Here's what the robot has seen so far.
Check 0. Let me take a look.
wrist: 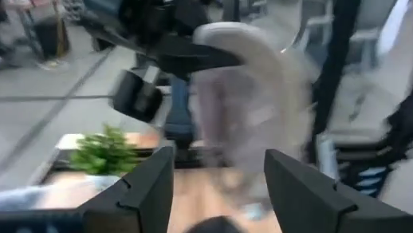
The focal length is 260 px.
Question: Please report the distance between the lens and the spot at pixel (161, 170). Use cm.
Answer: 8.1

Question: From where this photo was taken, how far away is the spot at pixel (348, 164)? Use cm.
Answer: 78.8

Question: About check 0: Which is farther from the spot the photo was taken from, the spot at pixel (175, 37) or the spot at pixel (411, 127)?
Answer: spot at pixel (411, 127)

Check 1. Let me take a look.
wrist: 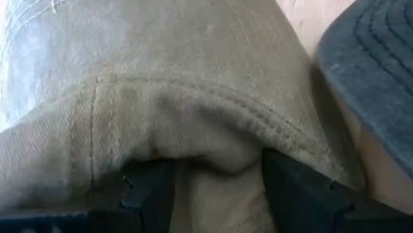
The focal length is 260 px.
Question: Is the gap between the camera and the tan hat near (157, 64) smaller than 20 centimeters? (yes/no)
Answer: yes

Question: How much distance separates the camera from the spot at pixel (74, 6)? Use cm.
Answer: 9.6

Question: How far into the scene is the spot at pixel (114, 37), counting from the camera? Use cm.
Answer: 9.1

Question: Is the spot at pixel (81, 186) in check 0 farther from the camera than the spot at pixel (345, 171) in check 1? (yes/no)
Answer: yes

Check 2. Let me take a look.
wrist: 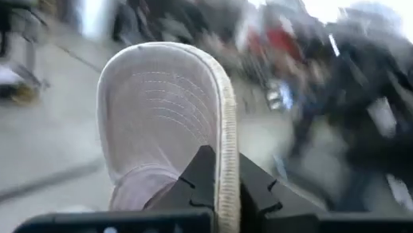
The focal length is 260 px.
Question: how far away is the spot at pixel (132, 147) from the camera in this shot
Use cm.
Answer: 17.4

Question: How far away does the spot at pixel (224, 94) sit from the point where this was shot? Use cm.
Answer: 10.2

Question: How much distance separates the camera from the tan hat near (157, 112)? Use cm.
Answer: 16.0

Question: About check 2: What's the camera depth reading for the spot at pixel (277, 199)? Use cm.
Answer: 6.5

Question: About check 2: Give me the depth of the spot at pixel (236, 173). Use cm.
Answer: 7.7

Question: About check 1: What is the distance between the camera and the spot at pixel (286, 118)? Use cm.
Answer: 10.1

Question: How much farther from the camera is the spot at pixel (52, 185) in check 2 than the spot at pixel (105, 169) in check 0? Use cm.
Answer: 113.1

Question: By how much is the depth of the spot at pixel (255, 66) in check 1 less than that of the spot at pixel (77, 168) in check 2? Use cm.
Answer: 188.7

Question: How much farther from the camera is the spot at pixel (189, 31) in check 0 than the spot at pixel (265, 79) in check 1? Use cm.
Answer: 16.1

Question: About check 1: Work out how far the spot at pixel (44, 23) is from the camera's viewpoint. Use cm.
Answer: 9.6

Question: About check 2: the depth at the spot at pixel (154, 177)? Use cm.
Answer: 17.3

